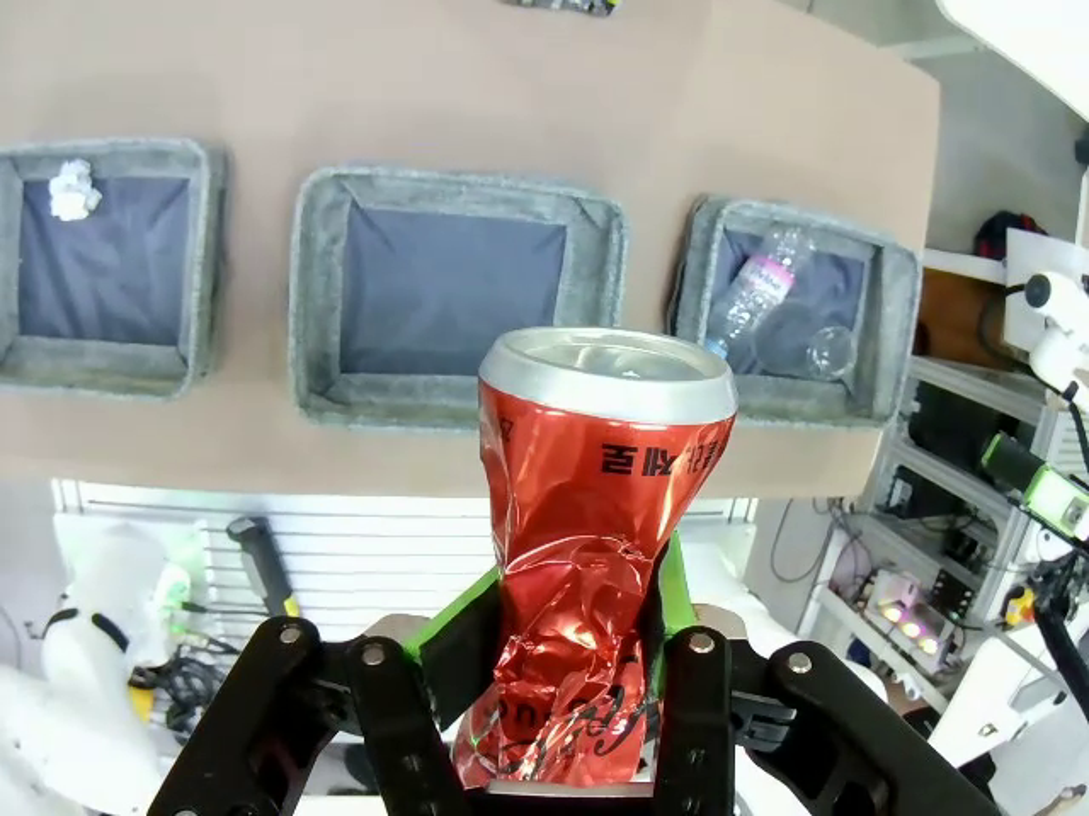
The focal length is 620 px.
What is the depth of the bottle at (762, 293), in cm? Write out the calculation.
True span ≈ 5.1 cm
Edge pixels: (736, 277), (778, 304)
Apparent span = sqrt((778 - 736)^2 + (304 - 277)^2) = 50 px
Distance = focal length * true span / apparent span = 620 * 5.1 / 50 = 63.2 cm
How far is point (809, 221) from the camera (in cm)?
57.8
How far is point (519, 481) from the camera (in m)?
0.117
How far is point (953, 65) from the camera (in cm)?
163.3
